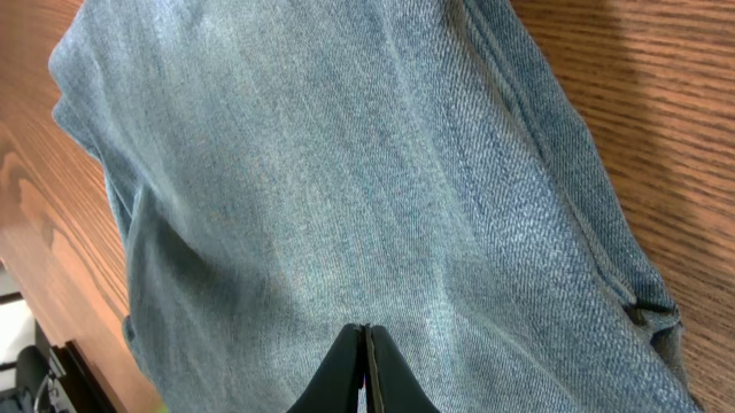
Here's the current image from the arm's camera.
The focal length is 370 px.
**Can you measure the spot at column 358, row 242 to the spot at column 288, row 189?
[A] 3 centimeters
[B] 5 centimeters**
B

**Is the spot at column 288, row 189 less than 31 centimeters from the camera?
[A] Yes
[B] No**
A

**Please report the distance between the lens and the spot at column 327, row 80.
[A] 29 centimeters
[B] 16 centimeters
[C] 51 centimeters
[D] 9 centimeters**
B

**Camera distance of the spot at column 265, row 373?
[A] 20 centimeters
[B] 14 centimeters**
A

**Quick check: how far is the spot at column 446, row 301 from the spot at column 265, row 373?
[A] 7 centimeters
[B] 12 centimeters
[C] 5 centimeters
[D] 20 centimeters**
B

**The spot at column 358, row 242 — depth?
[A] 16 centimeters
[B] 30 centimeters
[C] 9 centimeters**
A

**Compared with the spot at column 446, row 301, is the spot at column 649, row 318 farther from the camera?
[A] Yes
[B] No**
B

